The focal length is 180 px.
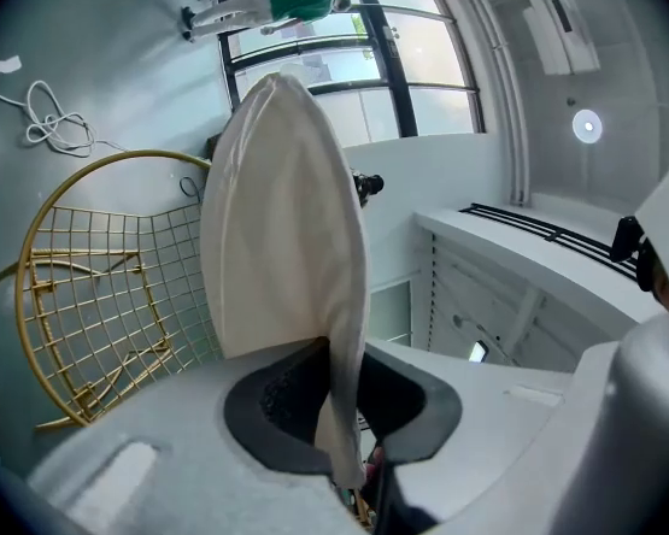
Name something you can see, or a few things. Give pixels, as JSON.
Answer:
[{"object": "cushion", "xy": [285, 223]}]

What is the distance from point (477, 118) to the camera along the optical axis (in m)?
2.17

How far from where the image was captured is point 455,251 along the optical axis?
2.27m

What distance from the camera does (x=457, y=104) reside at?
210.2 centimetres

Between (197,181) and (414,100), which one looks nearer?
(197,181)

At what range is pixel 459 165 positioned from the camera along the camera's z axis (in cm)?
223.4

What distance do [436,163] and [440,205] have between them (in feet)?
2.13

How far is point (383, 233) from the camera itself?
8.666 ft

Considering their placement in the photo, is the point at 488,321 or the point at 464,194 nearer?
the point at 488,321

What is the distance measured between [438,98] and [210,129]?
3383 millimetres

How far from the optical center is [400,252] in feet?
9.26

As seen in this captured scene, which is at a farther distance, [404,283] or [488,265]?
[404,283]

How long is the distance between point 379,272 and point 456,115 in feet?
10.38

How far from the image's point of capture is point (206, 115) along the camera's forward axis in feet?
3.32

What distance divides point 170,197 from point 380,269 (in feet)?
9.04

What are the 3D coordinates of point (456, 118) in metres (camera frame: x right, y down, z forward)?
(2.159, -2.569, 2.235)

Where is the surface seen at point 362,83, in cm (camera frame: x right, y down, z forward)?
(40.9, -265.4, 188.4)

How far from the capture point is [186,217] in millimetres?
889
